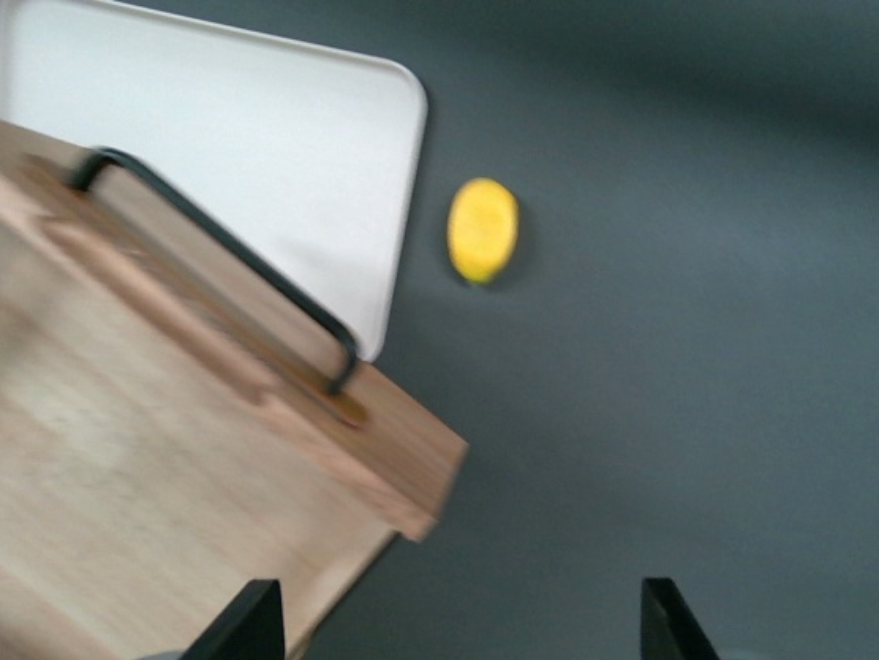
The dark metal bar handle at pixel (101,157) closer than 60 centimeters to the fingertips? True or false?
true
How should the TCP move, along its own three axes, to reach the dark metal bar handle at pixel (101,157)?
17.6 centimeters to the left, 14.1 centimeters up, 14.8 centimeters forward
